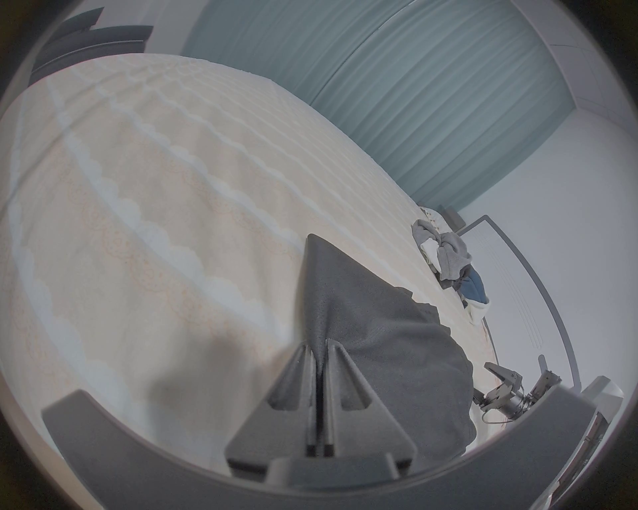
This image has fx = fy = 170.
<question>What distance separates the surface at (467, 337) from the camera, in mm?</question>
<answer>Depth: 389 mm.</answer>
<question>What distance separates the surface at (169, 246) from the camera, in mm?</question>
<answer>Depth: 84 mm.</answer>
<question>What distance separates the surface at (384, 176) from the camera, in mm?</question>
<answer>Depth: 865 mm.</answer>
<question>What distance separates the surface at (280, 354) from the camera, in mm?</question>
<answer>Depth: 94 mm.</answer>
